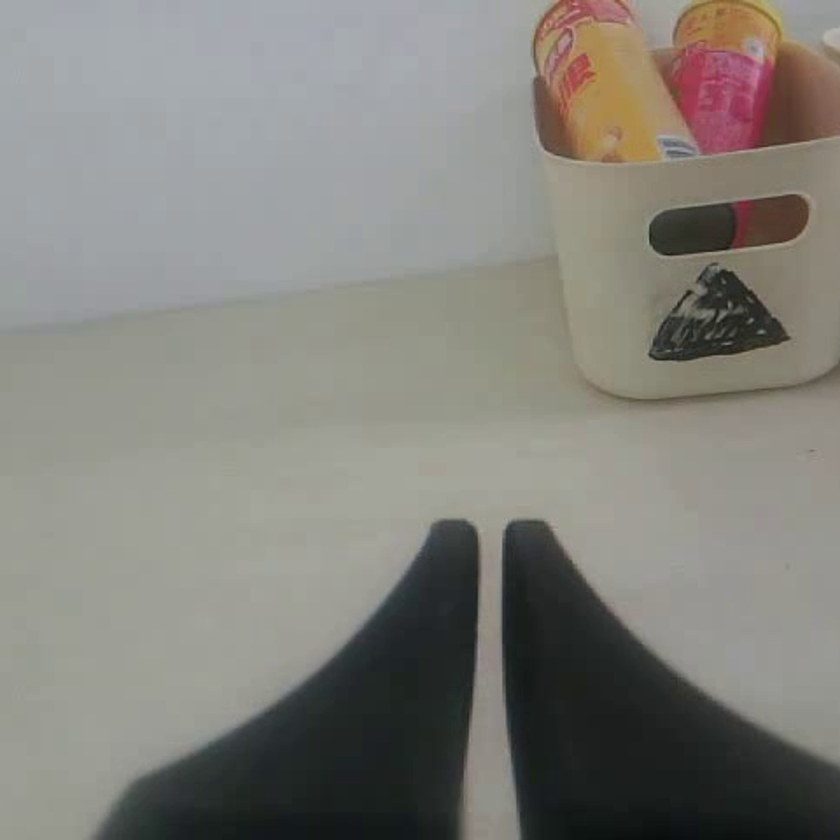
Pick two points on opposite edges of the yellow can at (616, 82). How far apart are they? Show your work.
Real span ≈ 6.0 cm
Edge pixels: (560, 110), (654, 65)
Span in pixels = √((654 - 560)² + (110 - 65)²) = 104 px
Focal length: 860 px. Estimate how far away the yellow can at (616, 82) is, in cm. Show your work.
Depth = focal length × real span / span in pixels = 860 × 6.0 / 104 = 49.6 cm
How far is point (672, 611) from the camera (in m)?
0.35
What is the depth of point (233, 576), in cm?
41.0
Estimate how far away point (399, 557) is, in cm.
40.5
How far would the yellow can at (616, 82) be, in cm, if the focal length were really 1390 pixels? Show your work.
Depth = focal length × real span / span in pixels = 1390 × 6.0 / 104 = 80.2 cm
